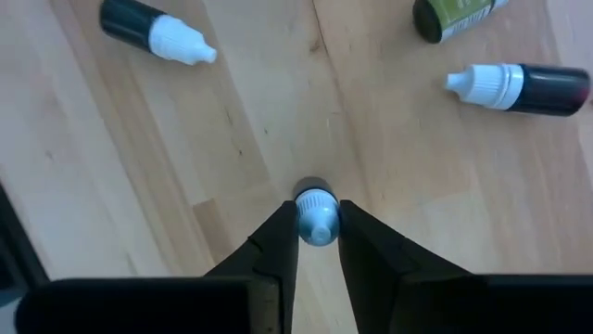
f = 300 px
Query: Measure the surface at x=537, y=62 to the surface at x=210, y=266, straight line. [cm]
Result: 17.7 centimeters
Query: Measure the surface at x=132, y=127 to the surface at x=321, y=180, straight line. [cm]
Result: 9.7 centimeters
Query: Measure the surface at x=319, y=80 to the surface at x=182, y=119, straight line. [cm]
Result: 6.8 centimeters
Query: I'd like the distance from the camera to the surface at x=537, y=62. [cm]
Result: 12.4 centimeters
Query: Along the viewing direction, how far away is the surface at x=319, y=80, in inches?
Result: 5.3 inches
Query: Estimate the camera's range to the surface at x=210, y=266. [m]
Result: 0.157 meters
